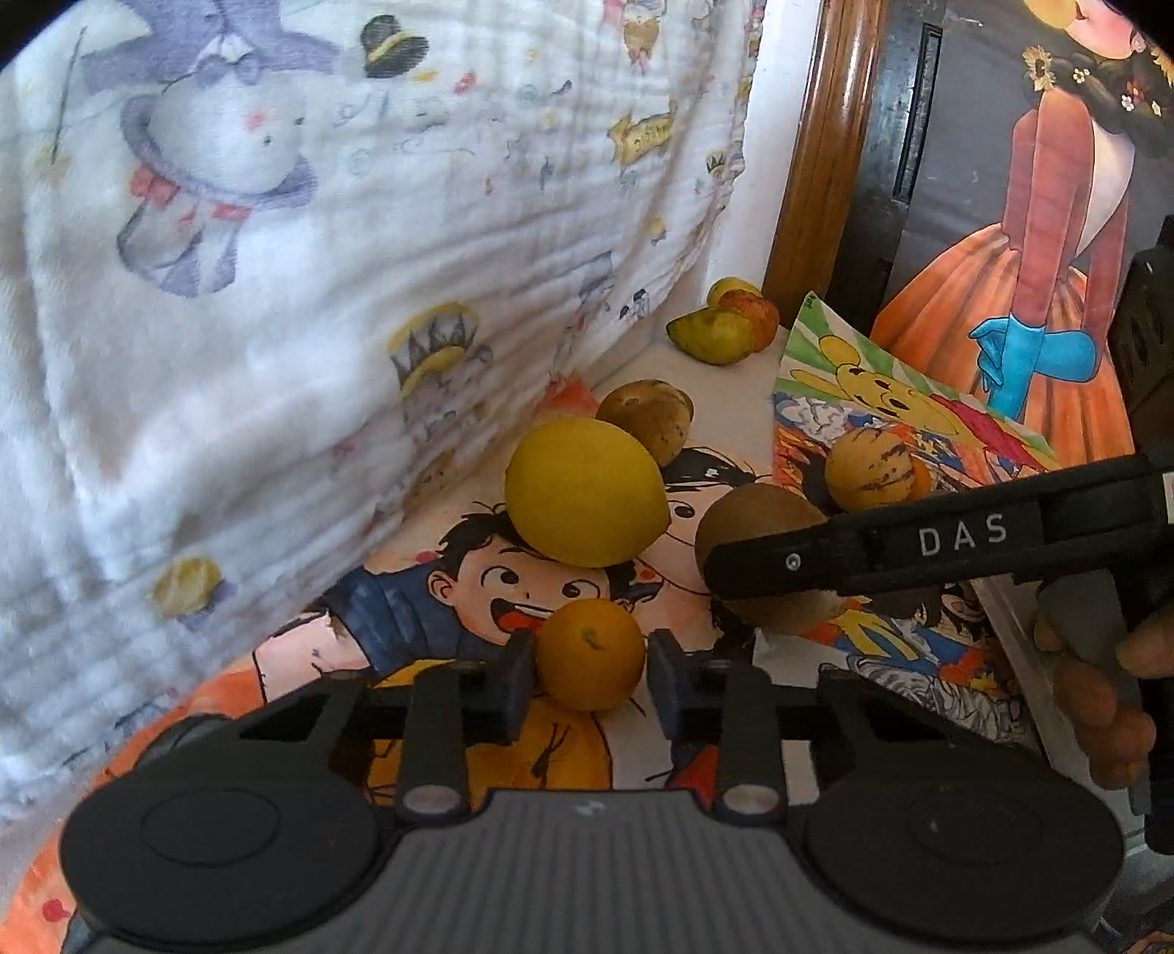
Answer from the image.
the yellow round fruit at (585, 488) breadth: 5.6 cm.
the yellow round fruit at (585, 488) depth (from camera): 18.2 cm.
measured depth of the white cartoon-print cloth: 7.8 cm.
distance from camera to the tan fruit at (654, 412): 25.3 cm.
